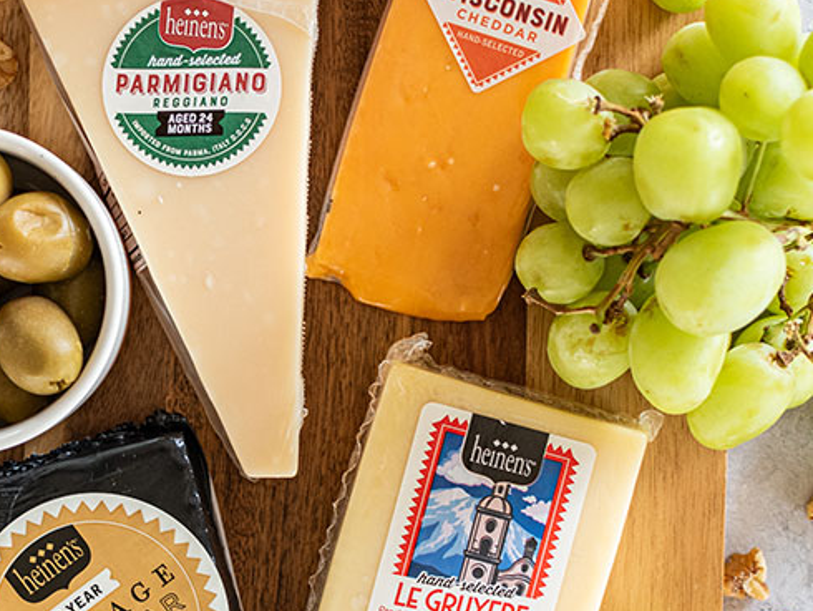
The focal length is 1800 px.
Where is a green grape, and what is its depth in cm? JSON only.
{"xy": [720, 278], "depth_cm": 35.2}
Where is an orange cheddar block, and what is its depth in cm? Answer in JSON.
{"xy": [478, 32], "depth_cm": 41.3}
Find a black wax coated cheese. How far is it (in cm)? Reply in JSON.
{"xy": [175, 493], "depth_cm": 40.7}
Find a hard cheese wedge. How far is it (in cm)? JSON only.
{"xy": [201, 131], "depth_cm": 41.5}
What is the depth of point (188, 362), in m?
0.425
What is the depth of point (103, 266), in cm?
39.9
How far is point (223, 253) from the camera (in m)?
0.416
